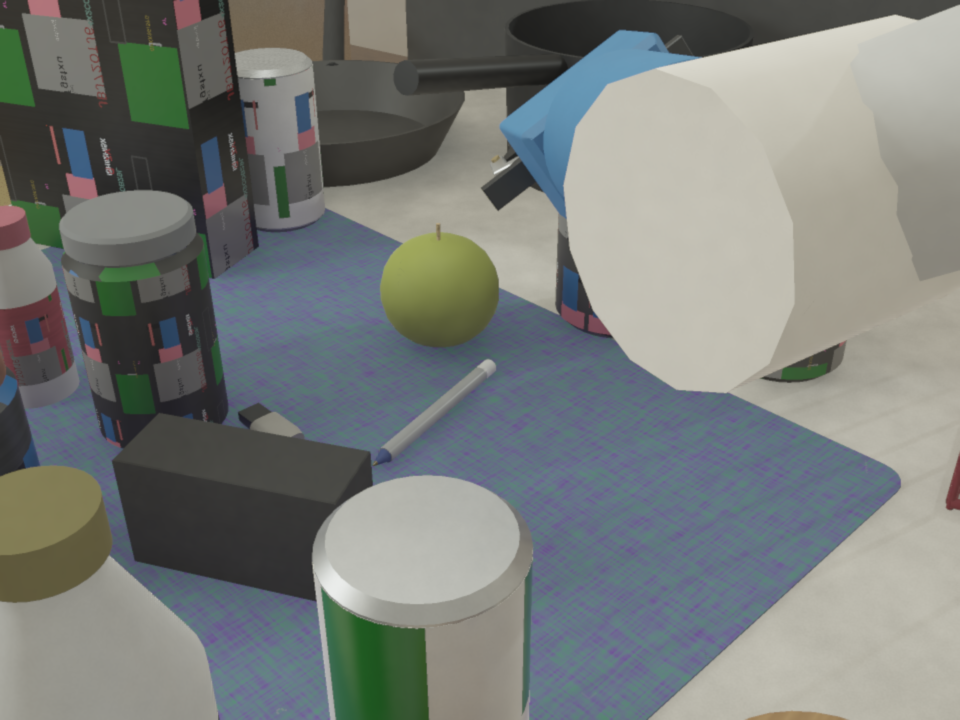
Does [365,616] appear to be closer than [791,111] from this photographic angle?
No

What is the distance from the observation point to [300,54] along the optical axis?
0.770 m

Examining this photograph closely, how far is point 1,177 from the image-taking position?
337.4 centimetres

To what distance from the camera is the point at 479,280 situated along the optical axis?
0.619 metres

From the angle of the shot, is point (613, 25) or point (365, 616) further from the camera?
point (613, 25)

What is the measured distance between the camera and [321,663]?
435mm

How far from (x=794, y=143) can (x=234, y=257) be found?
0.551 m

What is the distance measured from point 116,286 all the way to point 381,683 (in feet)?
0.898

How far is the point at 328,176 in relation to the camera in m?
0.864

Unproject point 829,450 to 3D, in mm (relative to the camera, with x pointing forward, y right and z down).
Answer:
(559, 183, 47)

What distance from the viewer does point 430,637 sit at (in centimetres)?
29.4

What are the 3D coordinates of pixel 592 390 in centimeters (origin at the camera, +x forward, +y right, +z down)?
(61.0, 6.4, 1.7)

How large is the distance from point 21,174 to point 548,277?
38.0 cm

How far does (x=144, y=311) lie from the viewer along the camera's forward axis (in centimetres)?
51.1

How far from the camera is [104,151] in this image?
2.343 ft

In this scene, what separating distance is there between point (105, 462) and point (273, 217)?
0.940 feet

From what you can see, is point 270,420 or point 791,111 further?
point 270,420
